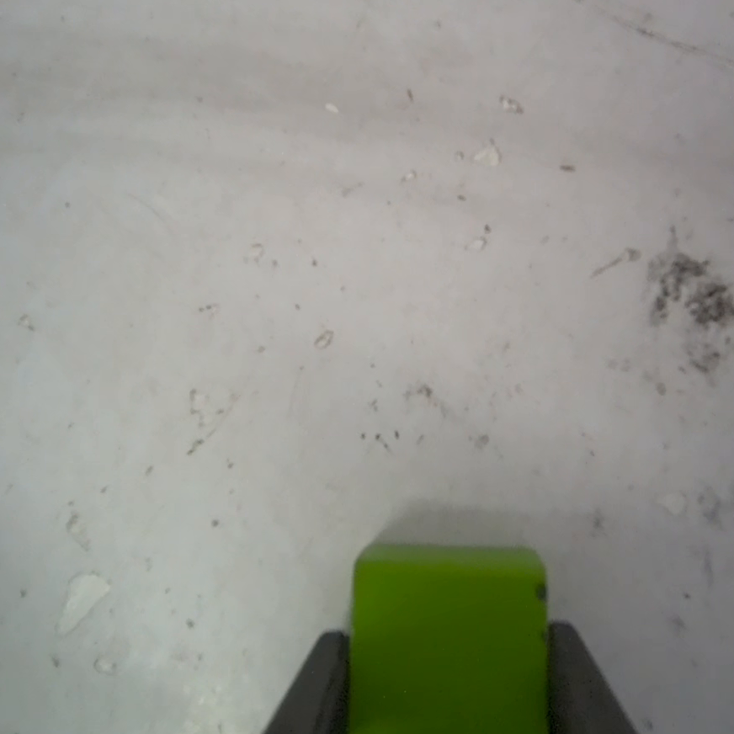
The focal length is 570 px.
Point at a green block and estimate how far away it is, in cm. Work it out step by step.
Position in the image: (447, 637)
Endpoints: (350, 664), (546, 669)
Span in pixels = sqrt((546 - 350)^2 + (669 - 664)^2) = 196 px
True span ≈ 2.9 cm
Distance from the camera = focal length * true span / span in pixels = 570 * 2.9 / 196 = 8.4 cm
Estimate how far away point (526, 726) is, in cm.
8.3
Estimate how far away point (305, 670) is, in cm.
8.2
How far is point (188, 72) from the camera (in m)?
0.115
